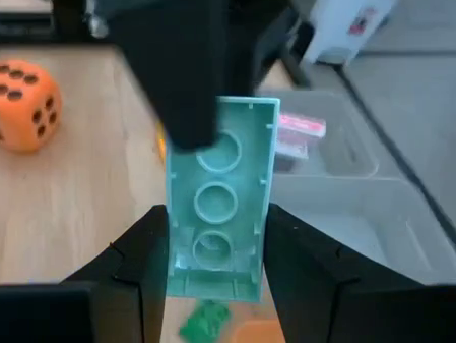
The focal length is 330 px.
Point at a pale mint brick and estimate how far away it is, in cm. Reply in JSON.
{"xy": [218, 206], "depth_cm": 10.0}
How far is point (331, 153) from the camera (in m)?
0.453
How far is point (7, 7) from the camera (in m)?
0.562
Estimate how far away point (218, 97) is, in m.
0.075
